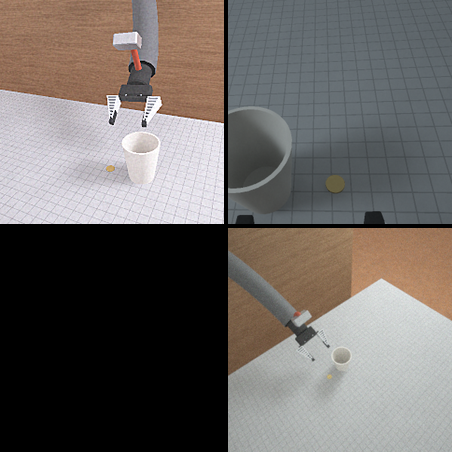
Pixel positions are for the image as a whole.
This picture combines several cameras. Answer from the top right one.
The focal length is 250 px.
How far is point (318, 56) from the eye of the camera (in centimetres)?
35.1

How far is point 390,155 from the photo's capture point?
0.850 feet

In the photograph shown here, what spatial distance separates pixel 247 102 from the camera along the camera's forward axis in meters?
0.298

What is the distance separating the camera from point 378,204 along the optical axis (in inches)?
8.95

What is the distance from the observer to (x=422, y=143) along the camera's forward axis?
0.270 m

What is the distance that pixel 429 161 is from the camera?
0.843 ft

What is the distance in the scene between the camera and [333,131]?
10.83 inches

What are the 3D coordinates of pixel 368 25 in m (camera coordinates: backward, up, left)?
(-0.396, 0.125, -0.039)

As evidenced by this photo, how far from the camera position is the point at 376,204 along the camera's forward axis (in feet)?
0.744

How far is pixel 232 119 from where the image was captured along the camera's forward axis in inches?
7.46
